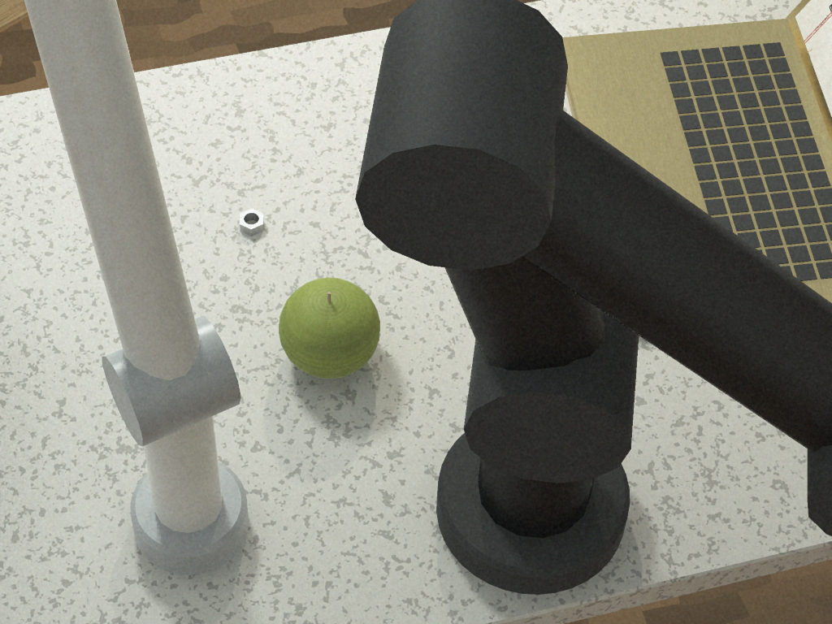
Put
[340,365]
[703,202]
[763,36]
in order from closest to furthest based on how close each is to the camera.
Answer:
1. [340,365]
2. [703,202]
3. [763,36]

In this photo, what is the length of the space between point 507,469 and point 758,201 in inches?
17.46

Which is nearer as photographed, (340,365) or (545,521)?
(545,521)

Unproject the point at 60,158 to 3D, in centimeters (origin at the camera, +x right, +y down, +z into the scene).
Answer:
(-30.3, -13.1, 158.1)

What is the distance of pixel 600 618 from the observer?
2.201 meters

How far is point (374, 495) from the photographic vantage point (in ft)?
4.588

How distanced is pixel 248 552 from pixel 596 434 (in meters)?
0.316

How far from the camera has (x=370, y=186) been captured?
101.4 cm

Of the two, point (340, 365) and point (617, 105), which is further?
point (617, 105)

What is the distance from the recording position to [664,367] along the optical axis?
4.837 ft

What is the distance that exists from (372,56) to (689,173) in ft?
1.002

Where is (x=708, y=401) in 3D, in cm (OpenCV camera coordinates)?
(23.0, 7.1, 145.7)

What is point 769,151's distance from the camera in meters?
1.593

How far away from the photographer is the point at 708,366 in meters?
1.110

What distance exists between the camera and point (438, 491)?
53.78 inches

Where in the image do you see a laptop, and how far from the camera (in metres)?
(725,123), 1.610 metres

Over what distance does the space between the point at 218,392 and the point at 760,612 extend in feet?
3.893

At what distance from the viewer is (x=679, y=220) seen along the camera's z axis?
1.073 meters
